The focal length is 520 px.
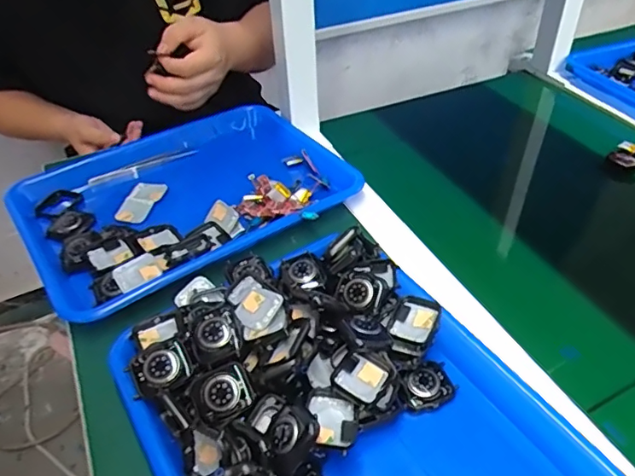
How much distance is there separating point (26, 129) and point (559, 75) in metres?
0.86

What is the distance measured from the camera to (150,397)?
0.38m

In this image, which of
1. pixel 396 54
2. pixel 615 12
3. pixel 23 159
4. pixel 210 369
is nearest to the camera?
pixel 210 369

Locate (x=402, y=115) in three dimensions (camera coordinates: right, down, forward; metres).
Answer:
(0.131, -0.188, 0.793)

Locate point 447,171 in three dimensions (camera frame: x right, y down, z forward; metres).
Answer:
(0.224, -0.115, 0.883)

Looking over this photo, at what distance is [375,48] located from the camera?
1.37 m

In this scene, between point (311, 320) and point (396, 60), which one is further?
point (396, 60)

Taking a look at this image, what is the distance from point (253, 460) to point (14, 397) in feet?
3.77

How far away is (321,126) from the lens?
70.7 centimetres

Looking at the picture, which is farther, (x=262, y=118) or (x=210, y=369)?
(x=262, y=118)

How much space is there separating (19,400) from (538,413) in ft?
4.03

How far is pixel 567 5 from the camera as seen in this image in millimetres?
734

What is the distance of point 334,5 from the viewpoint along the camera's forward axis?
120.6 cm

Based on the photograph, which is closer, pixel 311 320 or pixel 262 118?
pixel 311 320

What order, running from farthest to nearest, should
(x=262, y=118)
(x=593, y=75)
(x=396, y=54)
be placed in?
(x=396, y=54) > (x=593, y=75) > (x=262, y=118)

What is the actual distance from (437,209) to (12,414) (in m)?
1.05

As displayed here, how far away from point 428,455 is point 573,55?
27.17 inches

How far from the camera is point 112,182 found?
0.64 meters

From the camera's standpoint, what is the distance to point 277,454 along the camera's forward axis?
13.45 inches

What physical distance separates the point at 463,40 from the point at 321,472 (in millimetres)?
1407

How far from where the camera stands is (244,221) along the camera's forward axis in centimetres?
56.0

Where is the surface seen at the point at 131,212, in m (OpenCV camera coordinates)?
(-0.205, -0.028, 0.583)

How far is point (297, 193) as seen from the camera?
58.5 centimetres
